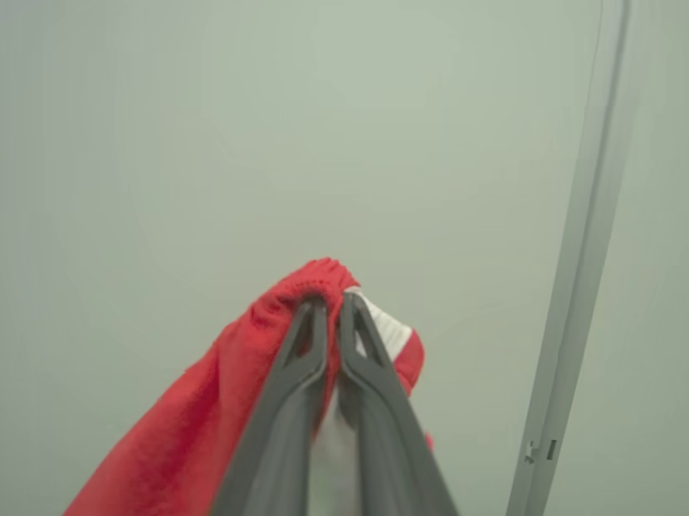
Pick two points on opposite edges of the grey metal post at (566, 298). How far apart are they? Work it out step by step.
True size ≈ 6.7 cm
Edge pixels: (551, 296), (594, 304)
Size in pixels = √((594 − 551)² + (304 − 296)²) = 44 px
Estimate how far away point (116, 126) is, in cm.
57.7
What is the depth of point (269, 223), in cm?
59.2
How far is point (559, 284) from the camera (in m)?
0.591
